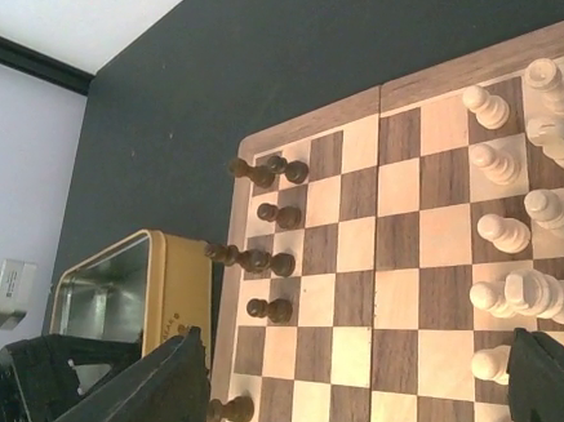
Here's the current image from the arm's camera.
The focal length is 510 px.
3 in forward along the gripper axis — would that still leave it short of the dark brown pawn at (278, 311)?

yes

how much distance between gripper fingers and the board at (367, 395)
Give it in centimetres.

18.1 cm

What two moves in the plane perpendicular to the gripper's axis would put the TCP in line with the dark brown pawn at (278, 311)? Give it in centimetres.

4.6 cm to the left, then 13.3 cm down

